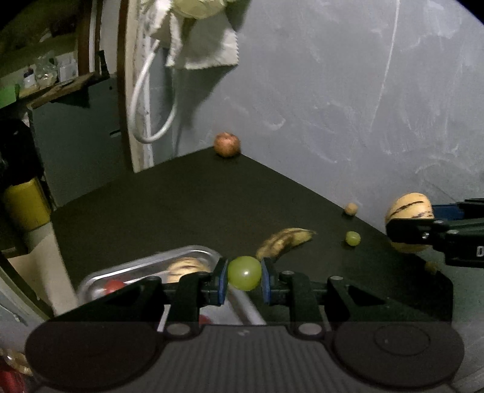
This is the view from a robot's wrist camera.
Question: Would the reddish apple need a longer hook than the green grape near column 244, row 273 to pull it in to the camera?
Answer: Yes.

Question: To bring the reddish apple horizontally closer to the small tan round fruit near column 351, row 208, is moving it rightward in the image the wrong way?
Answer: No.

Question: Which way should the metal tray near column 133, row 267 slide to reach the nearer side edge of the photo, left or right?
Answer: Left.

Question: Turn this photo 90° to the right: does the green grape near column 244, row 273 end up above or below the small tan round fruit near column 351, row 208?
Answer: Above.

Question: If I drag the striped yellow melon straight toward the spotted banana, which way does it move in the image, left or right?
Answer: Right.

